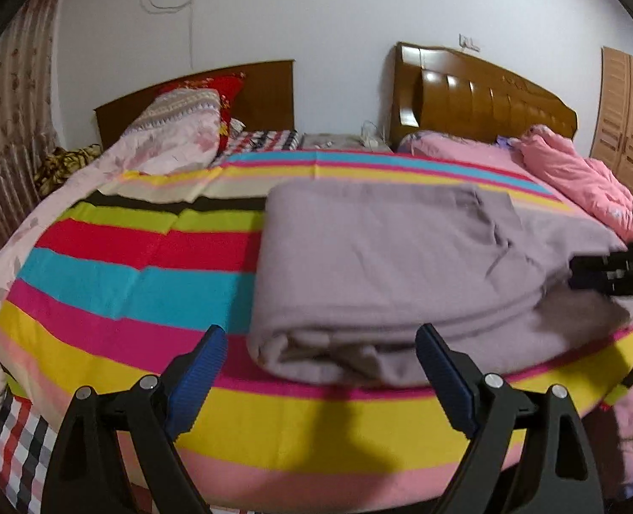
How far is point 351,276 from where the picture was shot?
17.1 cm

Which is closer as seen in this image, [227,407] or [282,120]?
[227,407]

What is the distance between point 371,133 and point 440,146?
1.587 ft

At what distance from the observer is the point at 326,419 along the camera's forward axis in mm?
131

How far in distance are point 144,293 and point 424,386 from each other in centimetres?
24.1

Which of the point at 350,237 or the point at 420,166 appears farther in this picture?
the point at 420,166

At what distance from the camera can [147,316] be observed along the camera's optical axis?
18.5 centimetres

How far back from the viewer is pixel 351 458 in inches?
4.43

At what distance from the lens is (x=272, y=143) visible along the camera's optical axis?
1.255 metres

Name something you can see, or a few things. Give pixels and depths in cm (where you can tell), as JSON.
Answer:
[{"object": "crumpled pink quilt", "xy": [578, 175]}, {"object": "mauve pants", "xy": [387, 268], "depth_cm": 18.4}, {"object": "flowered quilt", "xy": [171, 137], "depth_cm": 96.9}, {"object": "wooden headboard", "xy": [472, 94], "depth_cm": 120.2}, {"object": "wooden wardrobe", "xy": [625, 111]}, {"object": "striped blanket", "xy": [133, 285], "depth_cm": 21.1}]

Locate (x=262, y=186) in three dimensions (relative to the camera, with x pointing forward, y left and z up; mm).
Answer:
(385, 82, 107)

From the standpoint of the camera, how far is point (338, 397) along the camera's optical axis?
142 millimetres

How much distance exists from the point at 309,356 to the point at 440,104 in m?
1.641

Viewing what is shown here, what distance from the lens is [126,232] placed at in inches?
10.71

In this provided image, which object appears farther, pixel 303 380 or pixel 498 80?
pixel 498 80

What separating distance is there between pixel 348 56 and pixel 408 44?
37.9 centimetres

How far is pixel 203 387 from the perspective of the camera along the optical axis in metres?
0.084

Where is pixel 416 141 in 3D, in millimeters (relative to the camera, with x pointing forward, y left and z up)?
(1220, -522, 610)
